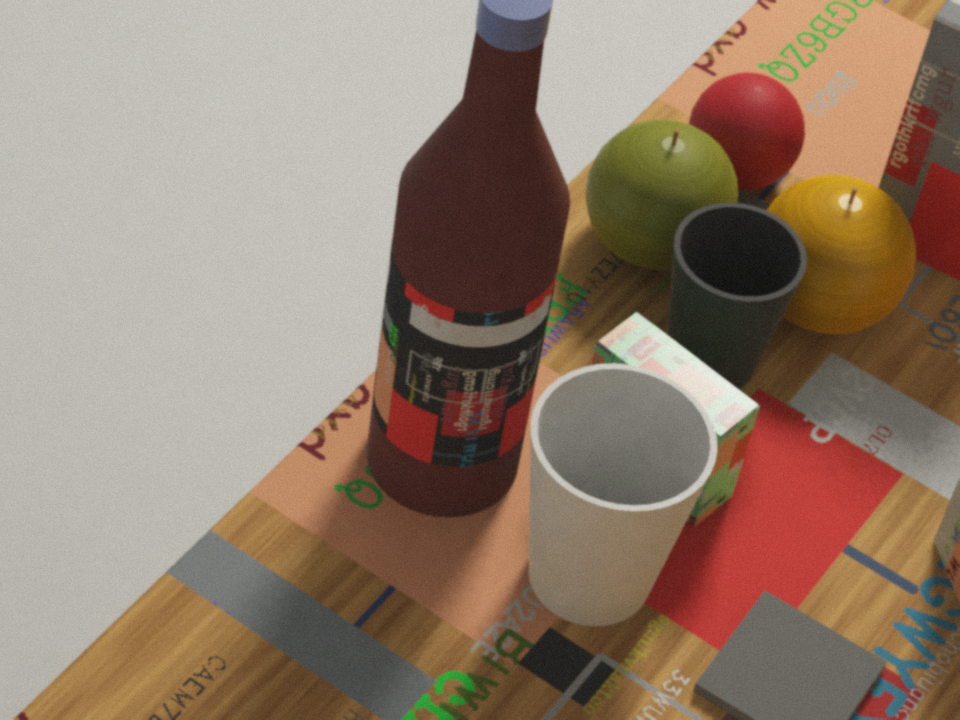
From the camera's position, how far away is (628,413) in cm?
114.7

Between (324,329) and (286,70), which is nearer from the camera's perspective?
(324,329)

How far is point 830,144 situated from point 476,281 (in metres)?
0.397

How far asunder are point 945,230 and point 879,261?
8.7 cm

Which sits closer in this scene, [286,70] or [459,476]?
[459,476]

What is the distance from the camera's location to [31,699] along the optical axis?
71.65 inches

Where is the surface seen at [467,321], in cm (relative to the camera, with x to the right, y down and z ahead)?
(-0.6, -1.7, 108.9)

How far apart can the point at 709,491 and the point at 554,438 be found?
0.316 ft

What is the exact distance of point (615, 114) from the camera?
2.298 meters

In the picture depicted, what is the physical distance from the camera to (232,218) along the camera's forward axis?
2.158 metres

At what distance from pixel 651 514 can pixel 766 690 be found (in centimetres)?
12.1

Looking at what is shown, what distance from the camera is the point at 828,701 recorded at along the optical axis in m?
1.144

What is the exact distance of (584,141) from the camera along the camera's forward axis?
2.270m

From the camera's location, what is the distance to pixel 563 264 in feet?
4.319

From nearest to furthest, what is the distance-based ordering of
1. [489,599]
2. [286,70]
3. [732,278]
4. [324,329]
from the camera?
[489,599], [732,278], [324,329], [286,70]

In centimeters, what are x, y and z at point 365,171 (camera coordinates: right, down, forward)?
(-10.3, -16.9, 221.4)

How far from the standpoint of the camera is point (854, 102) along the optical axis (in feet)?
4.677
